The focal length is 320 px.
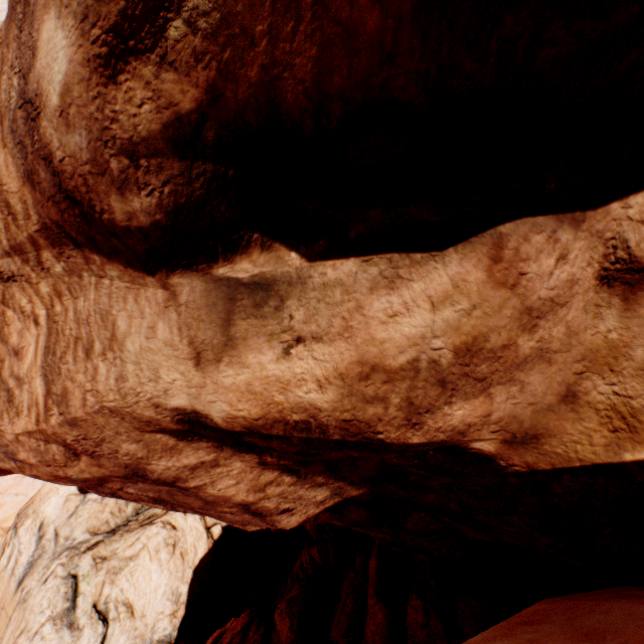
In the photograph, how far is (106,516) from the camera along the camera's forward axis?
12648 millimetres

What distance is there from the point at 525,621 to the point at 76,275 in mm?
4887

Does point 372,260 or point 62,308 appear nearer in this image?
point 372,260

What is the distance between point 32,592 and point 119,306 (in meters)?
13.5

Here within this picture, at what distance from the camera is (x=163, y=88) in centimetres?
206

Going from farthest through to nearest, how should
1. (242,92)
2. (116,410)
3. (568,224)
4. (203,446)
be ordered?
(203,446), (116,410), (568,224), (242,92)

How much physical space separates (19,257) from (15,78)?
5.49 ft

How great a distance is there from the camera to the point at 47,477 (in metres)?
4.55

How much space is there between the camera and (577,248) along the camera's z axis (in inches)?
103

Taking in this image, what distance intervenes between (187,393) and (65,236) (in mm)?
1995

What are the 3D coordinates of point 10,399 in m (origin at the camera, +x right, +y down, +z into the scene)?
(-3.76, 0.94, 3.88)

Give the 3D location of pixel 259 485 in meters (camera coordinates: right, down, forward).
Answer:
(-0.91, 2.37, 4.67)

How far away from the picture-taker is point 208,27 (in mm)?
1824

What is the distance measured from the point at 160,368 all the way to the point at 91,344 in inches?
34.6

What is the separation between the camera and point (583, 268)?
267 centimetres

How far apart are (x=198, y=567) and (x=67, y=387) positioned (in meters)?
13.3

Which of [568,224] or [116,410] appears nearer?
[568,224]

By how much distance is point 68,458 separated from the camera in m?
4.05

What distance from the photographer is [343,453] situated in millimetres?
3354

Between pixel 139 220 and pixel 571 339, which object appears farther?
pixel 571 339

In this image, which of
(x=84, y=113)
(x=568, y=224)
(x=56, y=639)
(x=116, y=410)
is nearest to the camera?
(x=84, y=113)

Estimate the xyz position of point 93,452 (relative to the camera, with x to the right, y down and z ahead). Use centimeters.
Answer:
(-280, 159, 394)

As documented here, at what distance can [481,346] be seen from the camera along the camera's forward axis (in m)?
2.60
